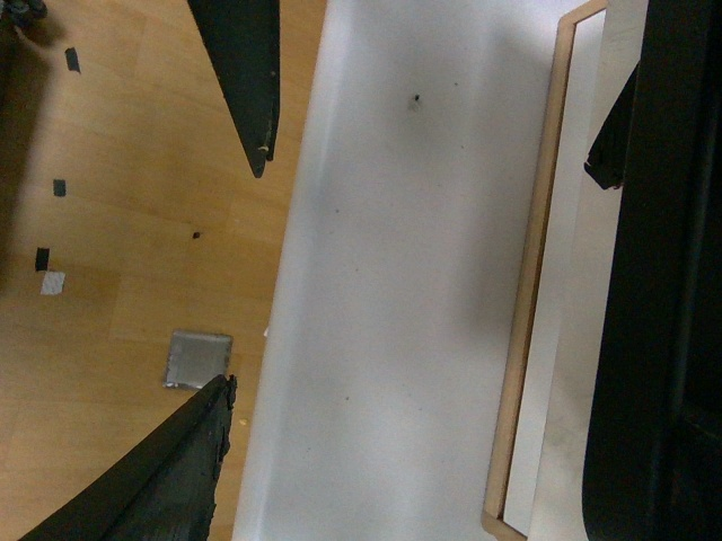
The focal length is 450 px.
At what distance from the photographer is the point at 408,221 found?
0.26 meters

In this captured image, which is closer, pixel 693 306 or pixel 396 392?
pixel 693 306

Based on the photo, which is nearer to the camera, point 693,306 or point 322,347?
point 693,306

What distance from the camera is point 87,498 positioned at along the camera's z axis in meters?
0.06

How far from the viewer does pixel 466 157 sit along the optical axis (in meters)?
0.28

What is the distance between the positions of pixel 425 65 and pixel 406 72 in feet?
0.05

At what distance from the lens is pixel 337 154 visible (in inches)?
9.56

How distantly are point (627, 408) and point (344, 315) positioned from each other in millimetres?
171

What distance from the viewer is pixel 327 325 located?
0.788 ft

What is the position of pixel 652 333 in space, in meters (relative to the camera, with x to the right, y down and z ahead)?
(0.053, 0.011, 0.082)

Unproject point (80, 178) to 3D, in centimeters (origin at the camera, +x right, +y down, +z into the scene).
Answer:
(-52.0, -18.0, 82.4)

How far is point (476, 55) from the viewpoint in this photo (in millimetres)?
286

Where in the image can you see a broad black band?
(654, 283)

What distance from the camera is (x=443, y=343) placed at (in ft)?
0.90

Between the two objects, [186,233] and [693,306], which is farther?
[186,233]

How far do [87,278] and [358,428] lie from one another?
768 millimetres

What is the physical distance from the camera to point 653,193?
0.275ft

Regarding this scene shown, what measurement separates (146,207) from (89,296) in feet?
0.64
